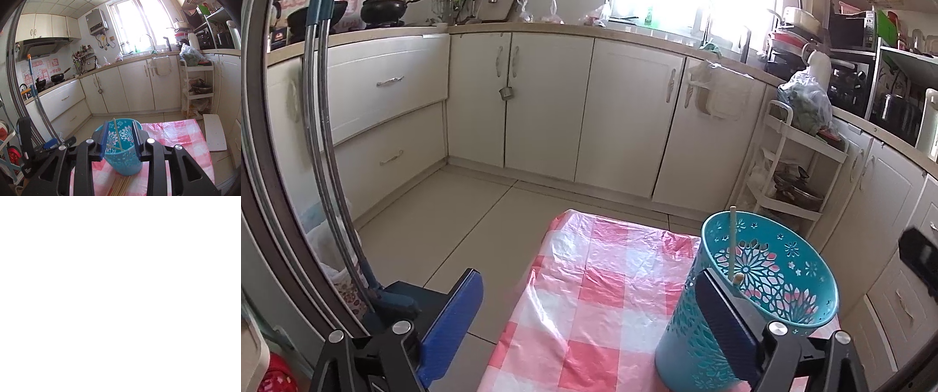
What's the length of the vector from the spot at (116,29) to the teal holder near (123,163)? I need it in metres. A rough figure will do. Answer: about 1.9 m
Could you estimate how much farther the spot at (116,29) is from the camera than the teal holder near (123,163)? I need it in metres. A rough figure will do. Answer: about 1.2 m
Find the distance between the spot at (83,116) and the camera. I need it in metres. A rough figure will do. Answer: about 1.5 m
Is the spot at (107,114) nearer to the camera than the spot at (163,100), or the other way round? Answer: the spot at (163,100)
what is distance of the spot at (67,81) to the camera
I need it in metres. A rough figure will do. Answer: about 1.2 m
